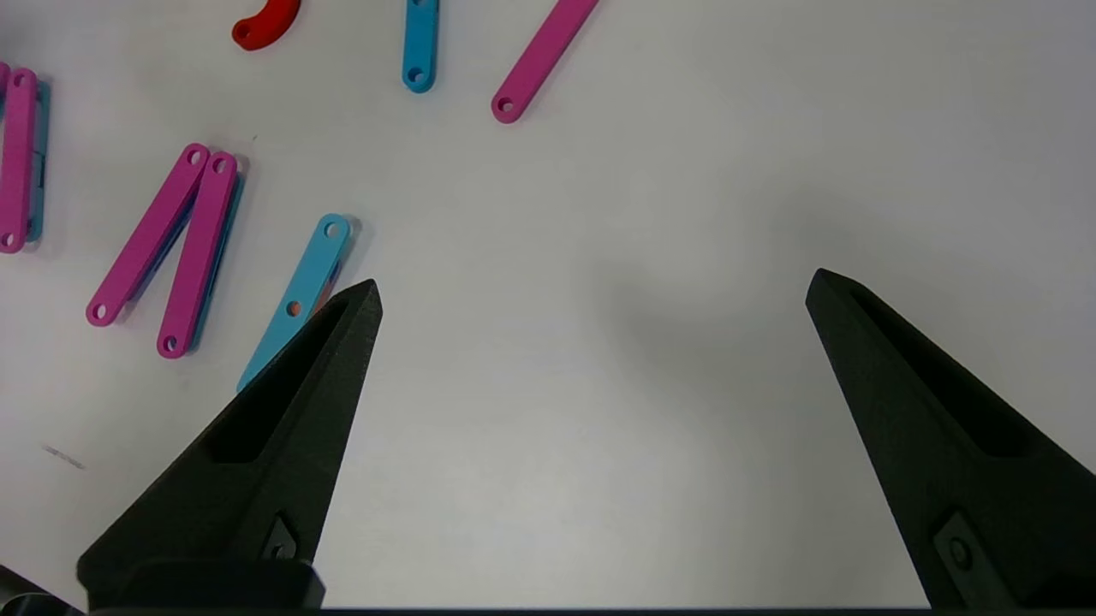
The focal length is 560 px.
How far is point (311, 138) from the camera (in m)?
0.345
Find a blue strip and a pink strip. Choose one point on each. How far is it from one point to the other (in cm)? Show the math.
Blue strip: at (318, 268), depth: about 31.7 cm
Pink strip: at (218, 180), depth: about 33.7 cm
Difference across the image: about 8.9 cm
Depth difference = 33.7 - 31.7 = 2.0 cm
Straight-line distance = sqrt(difference across the image^2 + depth difference^2) = sqrt(8.9^2 + 2.0^2) = 9.1 cm
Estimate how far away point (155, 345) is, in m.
0.343
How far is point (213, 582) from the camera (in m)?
0.063
